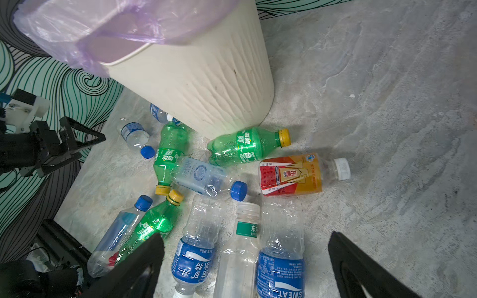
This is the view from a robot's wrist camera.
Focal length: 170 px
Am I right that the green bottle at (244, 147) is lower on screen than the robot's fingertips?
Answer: No
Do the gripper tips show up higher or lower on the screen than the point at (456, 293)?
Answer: Higher
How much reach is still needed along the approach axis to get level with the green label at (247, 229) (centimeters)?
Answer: About 12.2 centimeters
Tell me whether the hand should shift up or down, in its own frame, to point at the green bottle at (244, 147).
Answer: Down
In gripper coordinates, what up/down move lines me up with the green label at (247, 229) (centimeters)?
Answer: Down: 14.3 centimeters
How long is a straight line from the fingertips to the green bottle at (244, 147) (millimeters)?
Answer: About 210 millimeters
